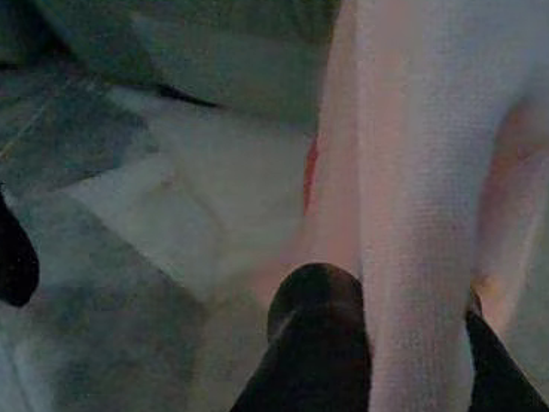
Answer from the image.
> is the camera less than 2000 millimeters away from the spot at pixel (29, 67)
yes
> Okay, the spot at pixel (60, 72) versus the spot at pixel (63, 350): which one's closer to the camera? Answer in a sentence.
Comparing the spot at pixel (60, 72) and the spot at pixel (63, 350), the smaller distance from the camera belongs to the spot at pixel (63, 350).
> Compute the depth of the spot at pixel (6, 106) in camera coordinates. In mm, please. Answer in a sentence.
The camera depth at the spot at pixel (6, 106) is 1028 millimeters.
